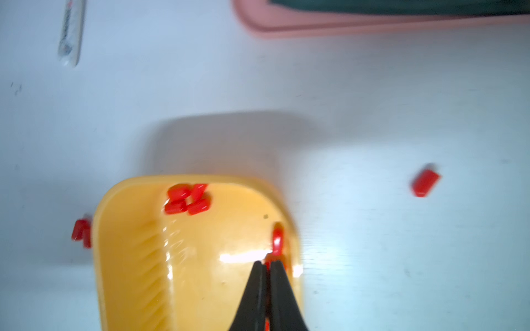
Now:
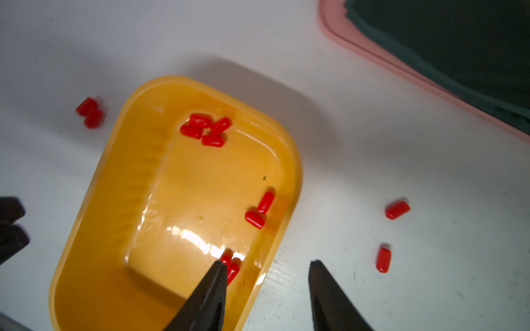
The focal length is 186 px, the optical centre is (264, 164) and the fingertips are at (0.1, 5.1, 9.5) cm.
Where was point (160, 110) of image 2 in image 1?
[133, 208]
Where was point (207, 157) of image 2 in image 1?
[202, 223]
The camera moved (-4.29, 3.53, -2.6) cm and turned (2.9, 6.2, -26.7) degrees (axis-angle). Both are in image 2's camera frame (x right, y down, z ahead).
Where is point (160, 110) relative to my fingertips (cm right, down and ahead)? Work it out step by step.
In image 1: (133, 208)
Lens distortion: small
Without the rotation = (133, 208) rotated by (-2.9, -6.2, 26.7) degrees = (91, 147)
Disparity in x = 91 − 160 = -69 px
Pixels from centre = 91 − 264 = -173 px
Depth = (focal length × move right − pixels from centre × move ahead) / disparity = (186 × (-4.29) − (-173) × (-2.6)) / (-69) = (-797.94 − 449.8) / (-69) = -1247.74 / (-69) = 18.1 cm
Right of the camera ≈ -10.1 cm
Down from the camera ≈ -4.9 cm
From the fingertips = (right, down, depth) − fingertips = (-10.1, -4.9, 18.1) − (0.1, 5.1, 9.5) = (-10.2, -10.0, 8.6) cm
Would the fingertips close on that exact spot? no
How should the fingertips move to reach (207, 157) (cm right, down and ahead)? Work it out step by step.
In image 1: (202, 223)
Lens distortion: small
Without the rotation = (202, 223) rotated by (-2.9, -6.2, 26.7) degrees = (154, 195)
Disparity in x = 154 − 207 = -53 px
Pixels from centre = 154 − 264 = -110 px
Depth = (focal length × move right − pixels from centre × move ahead) / disparity = (186 × (-4.29) − (-110) × (-2.6)) / (-53) = (-797.94 − 286) / (-53) = -1083.94 / (-53) = 20.5 cm
Right of the camera = (x − centre x) × depth / focal length = (207 − 264) × 20.5 / 186 = -6.3 cm
Down from the camera = (y − centre y) × depth / focal length = (157 − 164) × 20.5 / 186 = -0.8 cm
From the fingertips = (right, down, depth) − fingertips = (-6.3, -0.8, 20.5) − (0.1, 5.1, 9.5) = (-6.4, -5.9, 11.0) cm
Would the fingertips close on that exact spot? no
